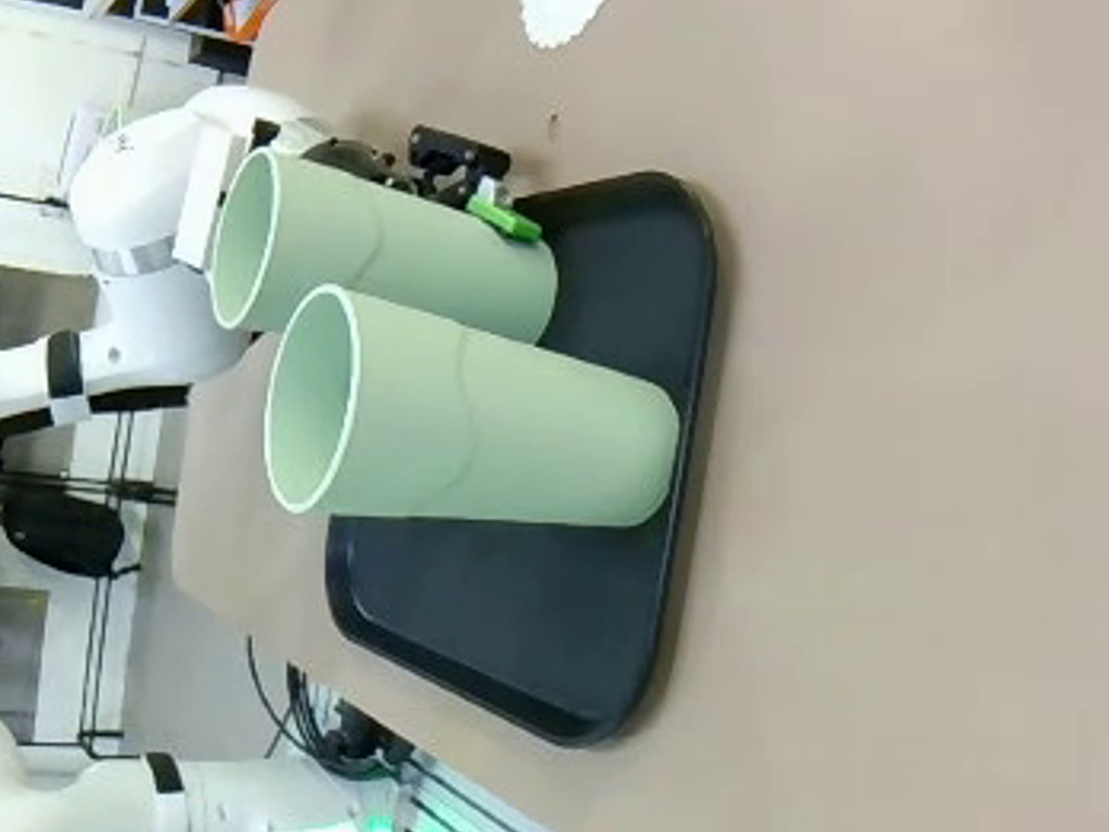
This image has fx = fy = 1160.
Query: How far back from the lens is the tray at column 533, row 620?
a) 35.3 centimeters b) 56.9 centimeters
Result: b
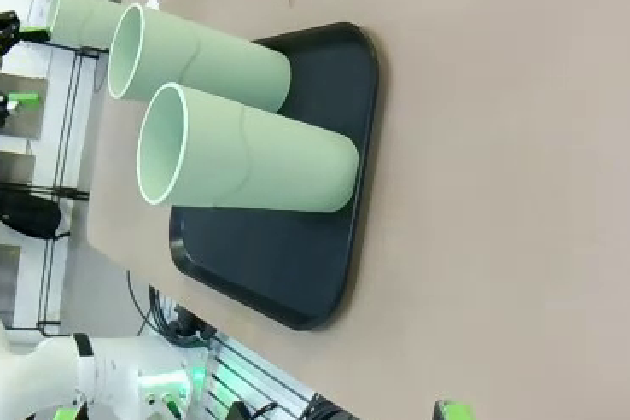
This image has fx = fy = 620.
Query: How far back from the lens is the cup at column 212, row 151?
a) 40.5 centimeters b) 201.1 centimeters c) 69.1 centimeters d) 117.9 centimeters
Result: a
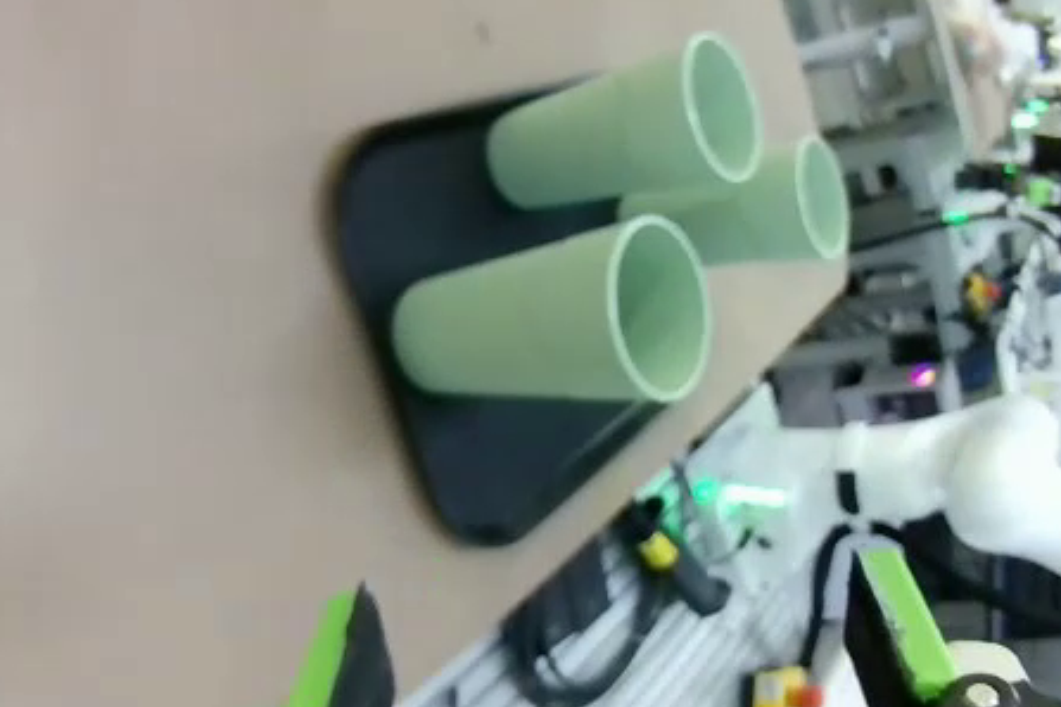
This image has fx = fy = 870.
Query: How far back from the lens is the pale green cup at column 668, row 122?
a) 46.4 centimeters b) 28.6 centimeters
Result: a
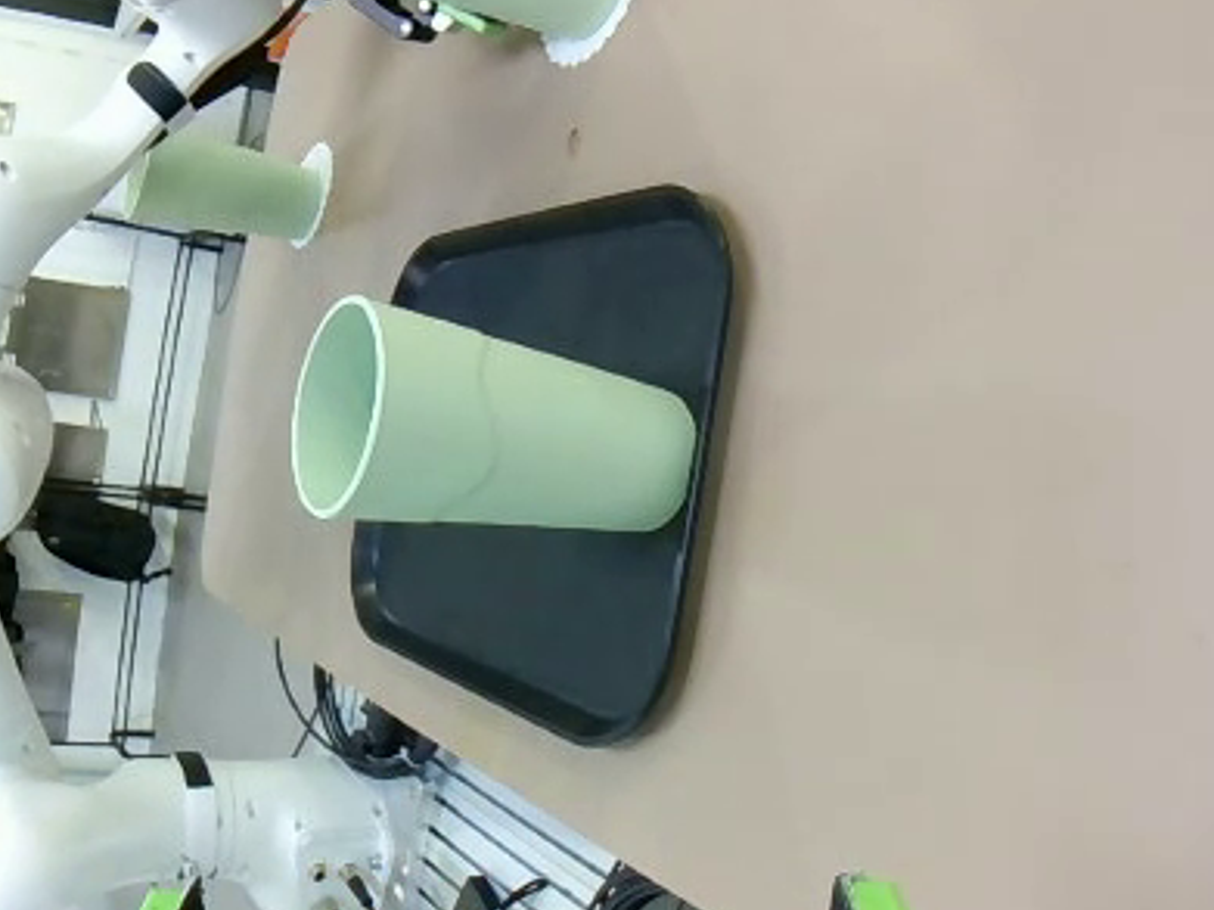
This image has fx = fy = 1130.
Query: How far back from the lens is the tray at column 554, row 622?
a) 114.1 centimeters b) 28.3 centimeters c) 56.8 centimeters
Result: c
